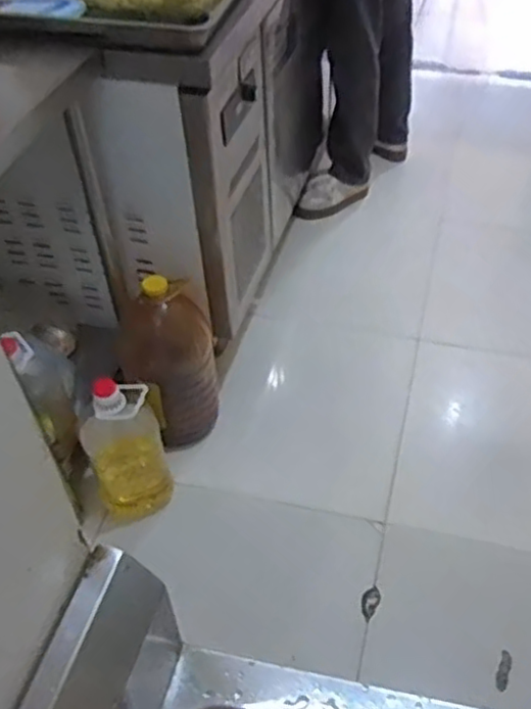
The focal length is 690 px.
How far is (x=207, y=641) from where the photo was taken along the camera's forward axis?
1.240 metres

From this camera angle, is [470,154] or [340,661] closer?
[340,661]

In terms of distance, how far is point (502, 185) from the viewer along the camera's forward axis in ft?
7.756

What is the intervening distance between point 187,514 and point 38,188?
0.726m

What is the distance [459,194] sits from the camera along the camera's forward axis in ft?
7.703

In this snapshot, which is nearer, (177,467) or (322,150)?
(177,467)

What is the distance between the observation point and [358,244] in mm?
2278

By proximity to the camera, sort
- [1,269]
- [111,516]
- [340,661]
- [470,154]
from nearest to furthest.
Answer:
[340,661], [111,516], [1,269], [470,154]

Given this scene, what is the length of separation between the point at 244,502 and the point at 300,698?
0.967 m

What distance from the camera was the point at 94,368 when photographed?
153.1cm

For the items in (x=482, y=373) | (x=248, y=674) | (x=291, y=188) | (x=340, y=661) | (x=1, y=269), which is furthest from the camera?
(x=291, y=188)

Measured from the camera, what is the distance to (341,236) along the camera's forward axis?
89.28 inches

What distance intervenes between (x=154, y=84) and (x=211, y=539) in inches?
33.08

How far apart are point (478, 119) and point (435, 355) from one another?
1.080 meters

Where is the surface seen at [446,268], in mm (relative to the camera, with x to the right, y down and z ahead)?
(568, -262, 2168)

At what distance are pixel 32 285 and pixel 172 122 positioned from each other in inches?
22.00

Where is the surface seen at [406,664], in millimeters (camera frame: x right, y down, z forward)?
(264, 579, 1210)

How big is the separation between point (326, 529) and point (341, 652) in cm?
25.6

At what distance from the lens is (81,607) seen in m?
0.400

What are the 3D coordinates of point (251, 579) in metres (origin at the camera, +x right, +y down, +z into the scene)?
(-0.028, 0.453, 1.338)

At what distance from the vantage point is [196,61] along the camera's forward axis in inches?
47.94

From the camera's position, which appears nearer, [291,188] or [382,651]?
[382,651]

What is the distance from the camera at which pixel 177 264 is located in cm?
151.4
